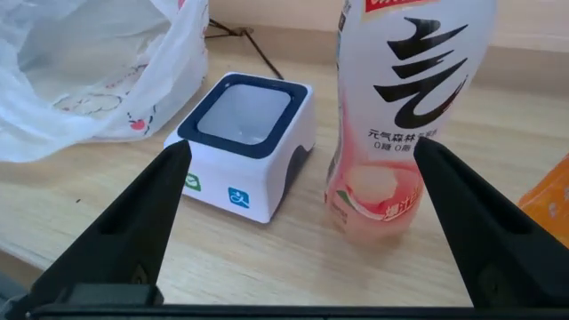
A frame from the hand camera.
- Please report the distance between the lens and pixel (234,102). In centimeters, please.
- 25.7 centimeters
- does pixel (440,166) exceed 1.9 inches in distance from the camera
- Yes
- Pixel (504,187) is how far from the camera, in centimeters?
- 25.8 centimeters
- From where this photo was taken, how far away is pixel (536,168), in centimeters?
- 26.8 centimeters
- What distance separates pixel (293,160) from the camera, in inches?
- 10.0 inches
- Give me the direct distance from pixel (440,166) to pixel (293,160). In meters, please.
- 0.158 meters
